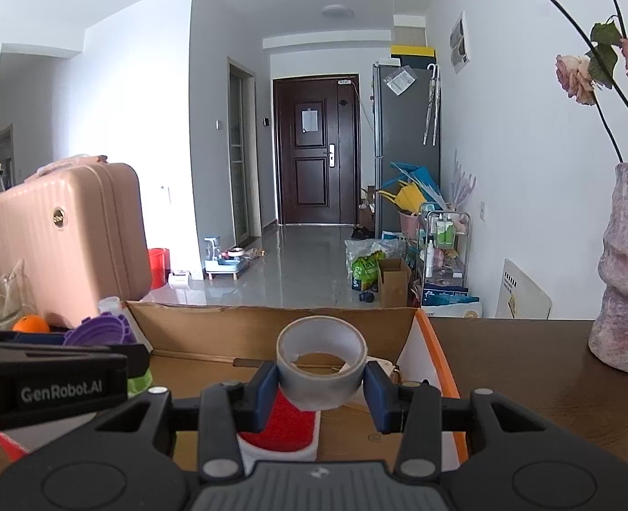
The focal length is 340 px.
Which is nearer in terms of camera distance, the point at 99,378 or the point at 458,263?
the point at 99,378

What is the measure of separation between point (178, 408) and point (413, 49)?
3.223 meters

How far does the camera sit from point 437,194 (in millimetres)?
2003

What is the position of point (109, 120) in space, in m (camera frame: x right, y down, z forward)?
(-1.865, -1.291, 2.502)

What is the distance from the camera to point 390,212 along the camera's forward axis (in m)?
2.802

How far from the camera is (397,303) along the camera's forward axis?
208.0cm

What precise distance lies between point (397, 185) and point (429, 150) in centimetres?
48.5

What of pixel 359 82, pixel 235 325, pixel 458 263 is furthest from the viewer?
pixel 359 82

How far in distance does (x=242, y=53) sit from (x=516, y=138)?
3328mm

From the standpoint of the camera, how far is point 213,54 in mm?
2662

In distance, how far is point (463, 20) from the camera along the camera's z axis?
1488mm

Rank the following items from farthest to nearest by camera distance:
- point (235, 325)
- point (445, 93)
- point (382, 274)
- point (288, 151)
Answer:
point (288, 151) → point (445, 93) → point (382, 274) → point (235, 325)

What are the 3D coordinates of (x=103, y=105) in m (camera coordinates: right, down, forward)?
(-1.956, -1.454, 2.472)

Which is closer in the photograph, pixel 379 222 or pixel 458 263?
pixel 458 263

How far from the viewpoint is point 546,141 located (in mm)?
859

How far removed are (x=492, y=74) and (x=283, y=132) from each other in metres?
3.567

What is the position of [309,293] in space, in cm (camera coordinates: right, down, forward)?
(-3.2, 28.6, 250.4)

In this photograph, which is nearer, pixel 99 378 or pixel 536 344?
pixel 99 378

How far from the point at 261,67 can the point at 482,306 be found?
398.2cm

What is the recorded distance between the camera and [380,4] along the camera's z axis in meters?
2.782

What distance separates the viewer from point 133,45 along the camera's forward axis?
89.35 inches

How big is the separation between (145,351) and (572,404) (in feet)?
1.210

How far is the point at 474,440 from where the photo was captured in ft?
0.224
